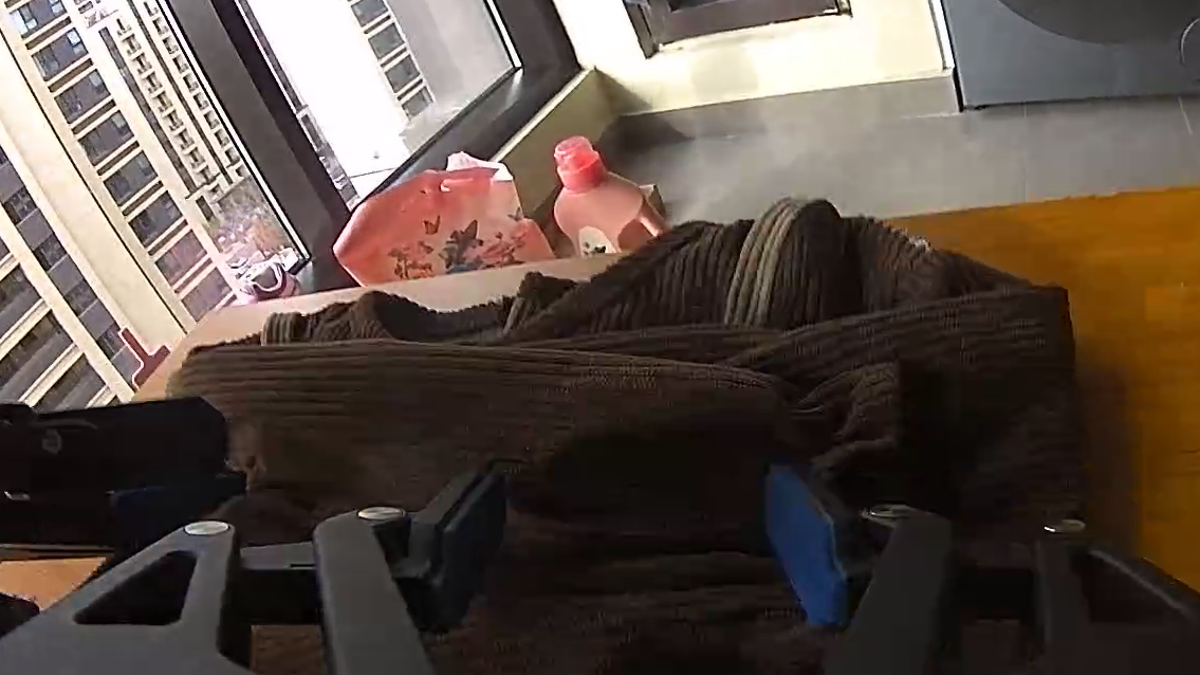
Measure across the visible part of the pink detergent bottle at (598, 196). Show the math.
Real size ≈ 11.0 cm
Opposite edges: (558, 225), (625, 178)
Size in the image = √((625 − 558)² + (225 − 178)²) = 82 px
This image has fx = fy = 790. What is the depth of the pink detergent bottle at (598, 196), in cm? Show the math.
Distance from the camera = focal length × real size / size in the image = 790 × 11.0 / 82 = 106.0 cm
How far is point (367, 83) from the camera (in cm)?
137.0
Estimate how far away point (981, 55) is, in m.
1.193
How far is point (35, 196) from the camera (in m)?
0.808
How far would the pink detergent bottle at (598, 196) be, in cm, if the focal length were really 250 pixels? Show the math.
Distance from the camera = focal length × real size / size in the image = 250 × 11.0 / 82 = 33.5 cm
